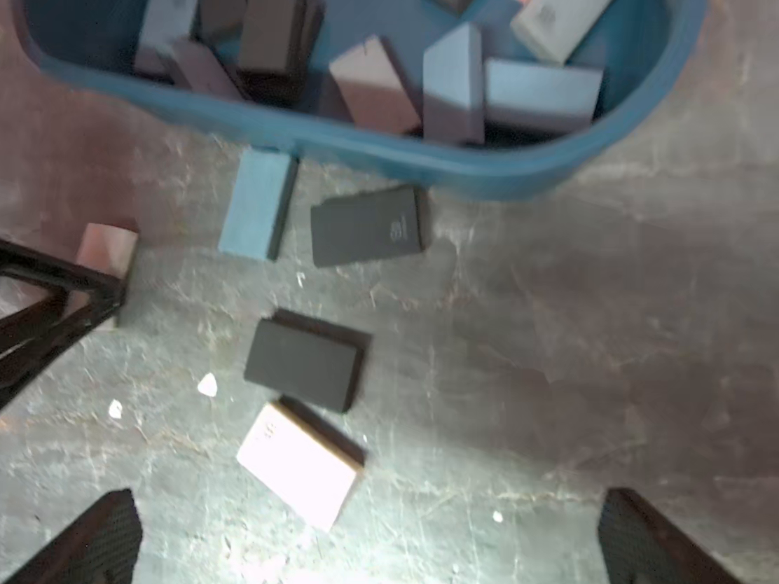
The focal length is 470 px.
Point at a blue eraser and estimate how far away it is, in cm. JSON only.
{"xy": [266, 172], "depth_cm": 20.8}
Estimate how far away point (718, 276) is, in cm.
16.4
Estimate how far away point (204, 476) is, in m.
0.199
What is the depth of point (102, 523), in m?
0.085
